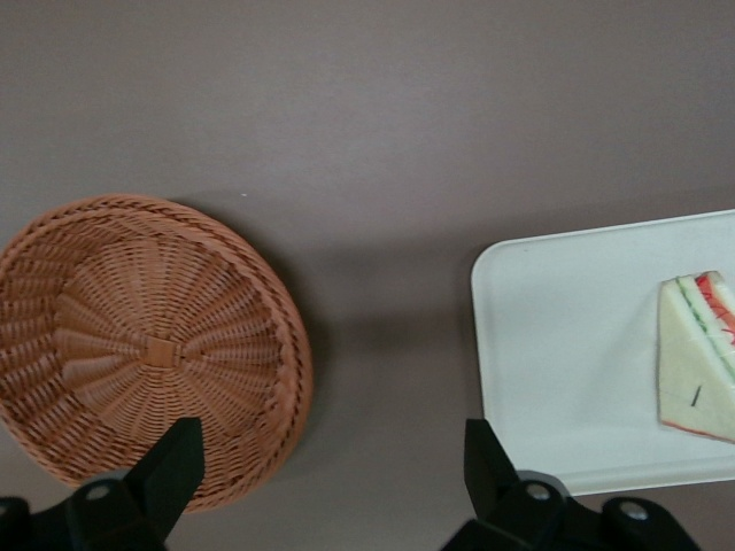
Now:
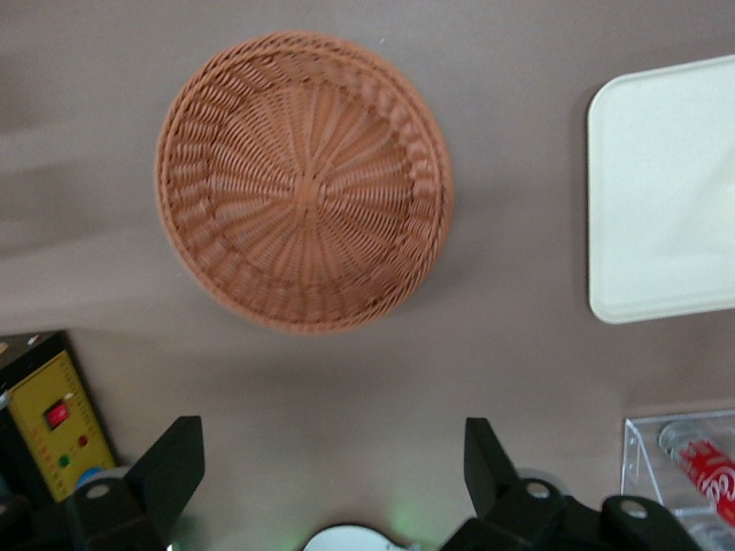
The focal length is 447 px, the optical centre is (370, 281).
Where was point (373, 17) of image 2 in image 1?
[234, 171]
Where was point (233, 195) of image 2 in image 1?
[81, 351]
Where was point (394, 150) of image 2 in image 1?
[257, 311]
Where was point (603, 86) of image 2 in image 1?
[487, 248]
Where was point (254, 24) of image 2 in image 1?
[106, 174]
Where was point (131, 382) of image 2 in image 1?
out of view
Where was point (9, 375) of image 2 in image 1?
out of view
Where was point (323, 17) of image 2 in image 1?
[180, 169]
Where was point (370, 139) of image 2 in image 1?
[230, 298]
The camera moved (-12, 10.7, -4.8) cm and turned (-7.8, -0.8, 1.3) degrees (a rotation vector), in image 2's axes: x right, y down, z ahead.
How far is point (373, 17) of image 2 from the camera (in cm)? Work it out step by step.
Same point in image 1: (234, 171)
Lens distortion: small
Corrected for the turn = (234, 171) rotated by (7.8, 0.8, -1.3) degrees = (232, 108)
Parallax in x = 232 - 373 = -141 px
Pixels from centre = 232 - 370 = -138 px
Depth = (focal length * move right - pixels from centre * move ahead) / parallax = (447 * (-12) - (-138) * (-4.8)) / (-141) = (-5364 - 662.4) / (-141) = -6026.4 / (-141) = 42.7 cm
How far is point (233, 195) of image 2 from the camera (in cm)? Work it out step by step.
Same point in image 1: (81, 351)
Lens distortion: small
Corrected for the turn = (81, 351) rotated by (7.8, 0.8, -1.3) degrees = (94, 296)
Parallax in x = 94 - 233 = -139 px
Pixels from centre = 94 - 370 = -276 px
Depth = (focal length * move right - pixels from centre * move ahead) / parallax = (447 * (-12) - (-276) * (-4.8)) / (-139) = (-5364 - 1324.8) / (-139) = -6688.8 / (-139) = 48.1 cm
